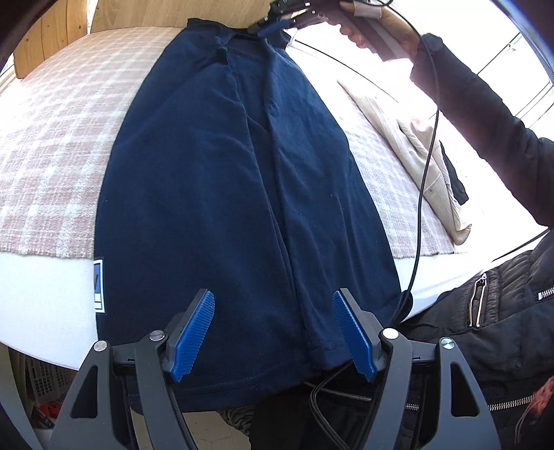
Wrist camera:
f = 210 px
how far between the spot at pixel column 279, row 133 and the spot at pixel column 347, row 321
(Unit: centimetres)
20.5 centimetres.
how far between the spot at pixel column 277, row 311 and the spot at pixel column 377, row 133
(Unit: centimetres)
44.0 centimetres.
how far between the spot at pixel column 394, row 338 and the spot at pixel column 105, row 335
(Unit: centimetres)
15.3 centimetres.
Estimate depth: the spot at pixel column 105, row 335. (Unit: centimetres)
8.7 centimetres.
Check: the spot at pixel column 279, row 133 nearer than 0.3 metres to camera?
Yes.
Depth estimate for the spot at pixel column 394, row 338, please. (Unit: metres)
0.065 metres.
